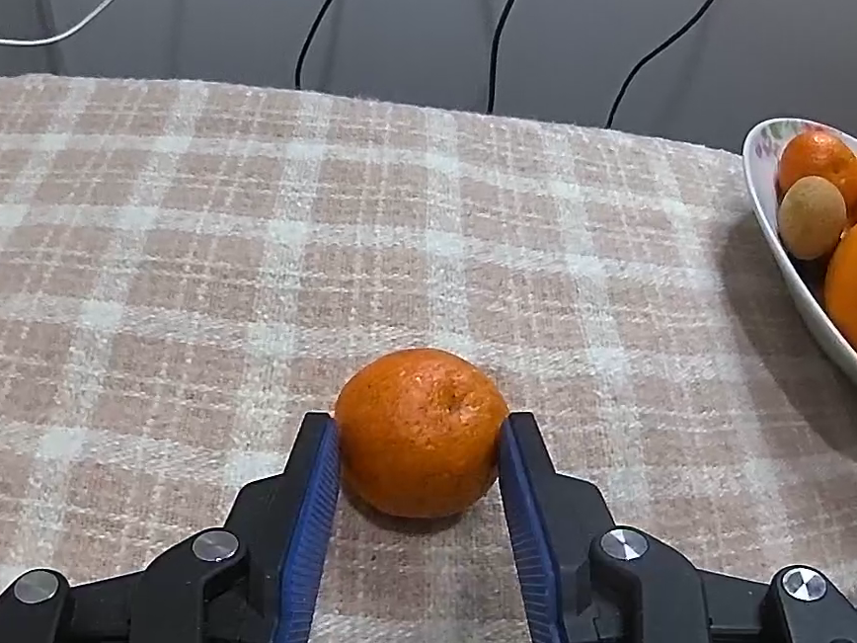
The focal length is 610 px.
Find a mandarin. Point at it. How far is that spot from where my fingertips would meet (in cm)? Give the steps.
Where the fingertips would meet: at (417, 432), depth ≈ 13.1 cm
Mandarin: at (421, 429), depth ≈ 11.6 cm
Forward = object depth - fingertip depth = 11.6 - 13.1 = -1.5 cm
Right of the fingertips ≈ 0.1 cm
Down from the fingertips ≈ -0.5 cm
Distance = √(forward² + right² + down²) = √((-1.5)² + 0.1² + (-0.5)²) = 1.6 cm
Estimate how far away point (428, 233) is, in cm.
19.1
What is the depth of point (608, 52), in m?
0.418
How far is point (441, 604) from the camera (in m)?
0.120
